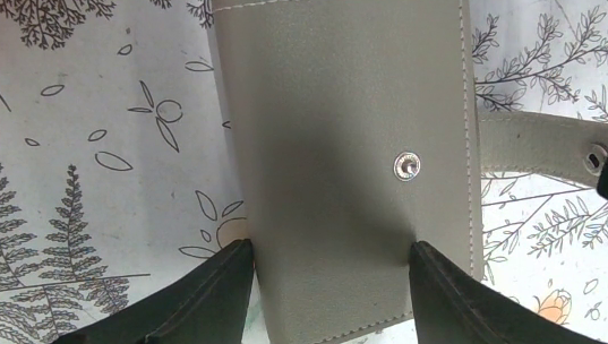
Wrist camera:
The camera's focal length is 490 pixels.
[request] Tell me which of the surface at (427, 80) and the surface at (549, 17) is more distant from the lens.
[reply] The surface at (549, 17)
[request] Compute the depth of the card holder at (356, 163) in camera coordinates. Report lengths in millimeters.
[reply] 138 mm
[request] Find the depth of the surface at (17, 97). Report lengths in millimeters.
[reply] 131 mm
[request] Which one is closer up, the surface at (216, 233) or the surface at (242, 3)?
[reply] The surface at (242, 3)
